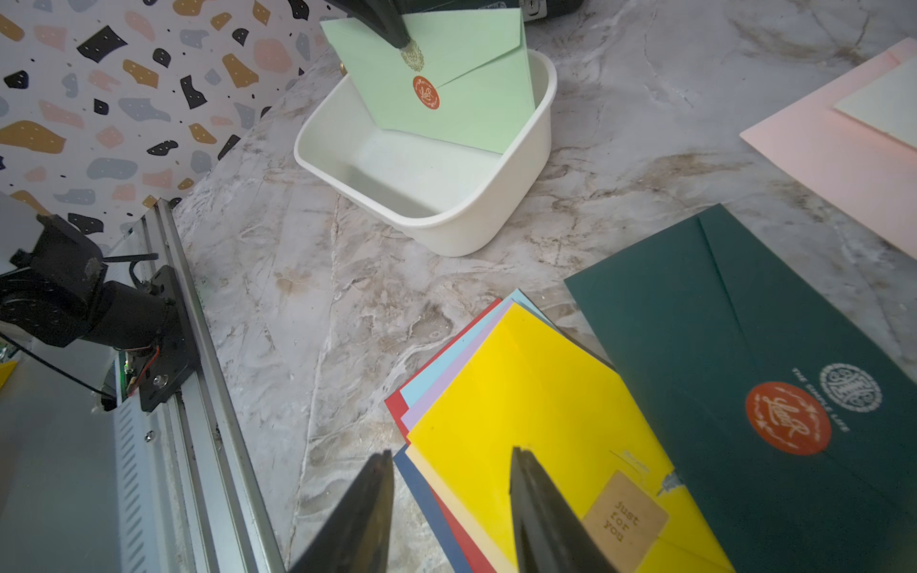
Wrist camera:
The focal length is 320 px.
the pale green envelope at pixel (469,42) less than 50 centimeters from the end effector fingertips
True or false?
True
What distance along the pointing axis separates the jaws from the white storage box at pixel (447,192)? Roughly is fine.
10 inches along the approach axis.
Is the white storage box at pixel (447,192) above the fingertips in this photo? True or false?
True.
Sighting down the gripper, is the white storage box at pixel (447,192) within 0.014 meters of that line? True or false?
False
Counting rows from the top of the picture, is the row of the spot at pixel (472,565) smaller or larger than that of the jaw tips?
The row number is larger for the spot at pixel (472,565).
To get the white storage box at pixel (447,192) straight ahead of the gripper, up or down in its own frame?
It's up.
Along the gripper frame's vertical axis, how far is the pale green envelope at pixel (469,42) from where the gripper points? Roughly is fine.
Shift 5 inches up.
